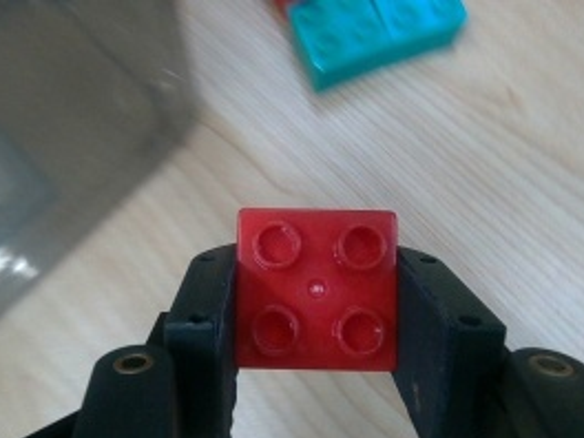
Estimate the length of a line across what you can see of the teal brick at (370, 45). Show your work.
Actual size ≈ 6.2 cm
Endpoints: (295, 45), (443, 45)
Apparent size = 443 - 295 = 148 px
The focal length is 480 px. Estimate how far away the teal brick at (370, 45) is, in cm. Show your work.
Depth = focal length × actual size / apparent size = 480 × 6.2 / 148 = 20.1 cm
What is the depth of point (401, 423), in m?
0.18
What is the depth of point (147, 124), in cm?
20.8
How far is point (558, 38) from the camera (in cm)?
20.2
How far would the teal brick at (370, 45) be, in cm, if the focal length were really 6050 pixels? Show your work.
Depth = focal length × actual size / apparent size = 6050 × 6.2 / 148 = 253.4 cm
